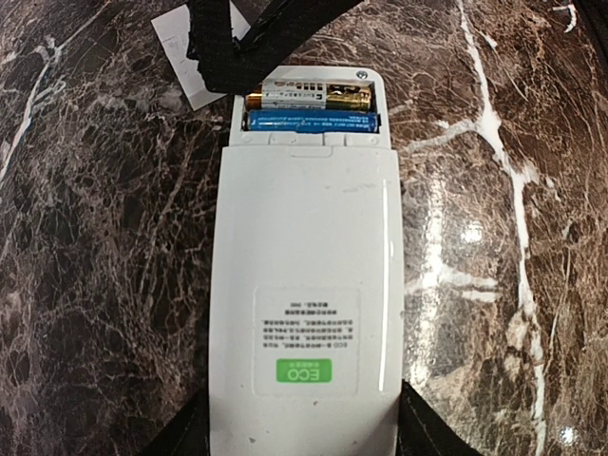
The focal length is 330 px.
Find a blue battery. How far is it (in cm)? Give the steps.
Pixel: (300, 121)
Opposite edges: (248, 121), (377, 121)
Apparent span = 377 - 248 = 129 px
Physical span ≈ 4.2 cm
Distance = focal length * physical span / apparent span = 330 * 4.2 / 129 = 10.7 cm
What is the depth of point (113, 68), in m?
0.122
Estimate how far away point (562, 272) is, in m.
0.105
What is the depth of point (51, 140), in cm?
11.5
